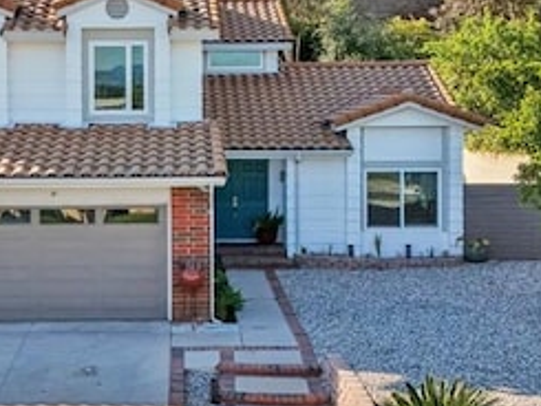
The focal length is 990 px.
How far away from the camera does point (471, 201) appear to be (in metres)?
23.1

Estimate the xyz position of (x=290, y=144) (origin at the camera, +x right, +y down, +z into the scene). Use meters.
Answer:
(0.42, -1.28, 21.73)

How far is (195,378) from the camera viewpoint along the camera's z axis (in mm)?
13368

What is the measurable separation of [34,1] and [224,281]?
21.0ft

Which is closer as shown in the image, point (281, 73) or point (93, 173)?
point (93, 173)

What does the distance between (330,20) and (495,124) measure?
50.7 feet

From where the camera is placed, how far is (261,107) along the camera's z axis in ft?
76.4

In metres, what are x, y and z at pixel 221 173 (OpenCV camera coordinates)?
(-0.79, -0.49, 16.09)

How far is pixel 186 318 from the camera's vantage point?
16.4 metres

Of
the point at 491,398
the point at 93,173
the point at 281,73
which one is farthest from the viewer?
the point at 281,73

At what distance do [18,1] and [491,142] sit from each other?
11102 millimetres

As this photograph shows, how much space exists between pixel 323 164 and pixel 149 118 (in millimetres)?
5310

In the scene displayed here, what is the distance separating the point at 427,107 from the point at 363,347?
805 centimetres

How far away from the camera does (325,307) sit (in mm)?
17812

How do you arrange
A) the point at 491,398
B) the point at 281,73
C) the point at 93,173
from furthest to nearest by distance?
1. the point at 281,73
2. the point at 93,173
3. the point at 491,398

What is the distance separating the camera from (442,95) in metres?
23.4

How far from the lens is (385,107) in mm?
21456

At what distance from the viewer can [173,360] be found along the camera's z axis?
14191 mm

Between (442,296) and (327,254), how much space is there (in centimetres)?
383

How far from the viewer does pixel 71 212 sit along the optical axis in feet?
54.0

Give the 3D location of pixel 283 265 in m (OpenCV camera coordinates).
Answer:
(0.27, 1.37, 21.84)

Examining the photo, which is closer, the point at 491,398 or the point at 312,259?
the point at 491,398

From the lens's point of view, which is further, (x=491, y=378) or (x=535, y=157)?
(x=535, y=157)
